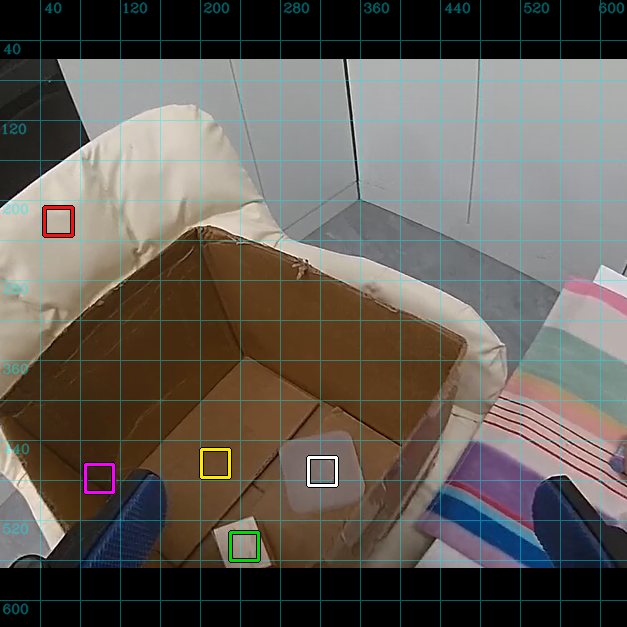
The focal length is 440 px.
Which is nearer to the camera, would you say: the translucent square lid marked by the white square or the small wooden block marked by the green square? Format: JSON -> {"answer": "small wooden block"}
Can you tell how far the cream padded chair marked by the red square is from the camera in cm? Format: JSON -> {"answer_cm": 46.7}
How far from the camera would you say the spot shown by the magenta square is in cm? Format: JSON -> {"answer_cm": 45.0}
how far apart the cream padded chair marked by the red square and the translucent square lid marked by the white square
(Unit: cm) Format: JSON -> {"answer_cm": 42.6}
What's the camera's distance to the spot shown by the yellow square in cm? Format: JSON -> {"answer_cm": 48.5}
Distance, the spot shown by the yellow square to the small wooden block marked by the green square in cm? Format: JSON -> {"answer_cm": 13.6}
